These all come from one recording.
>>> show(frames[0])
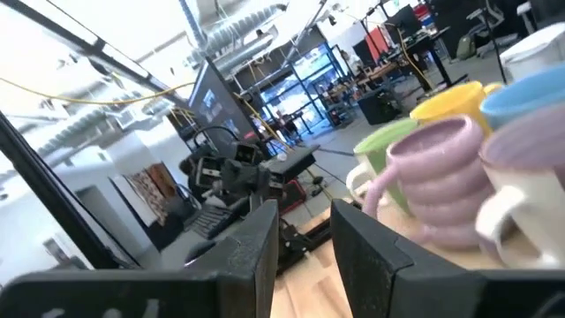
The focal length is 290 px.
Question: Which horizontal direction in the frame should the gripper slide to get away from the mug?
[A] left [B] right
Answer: A

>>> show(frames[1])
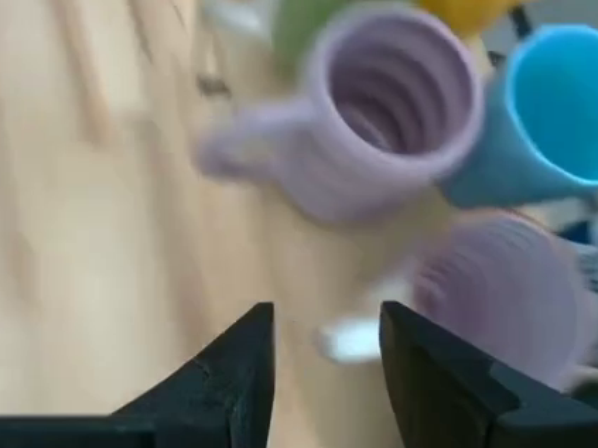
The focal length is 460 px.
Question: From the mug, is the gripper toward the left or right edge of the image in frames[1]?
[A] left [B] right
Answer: A

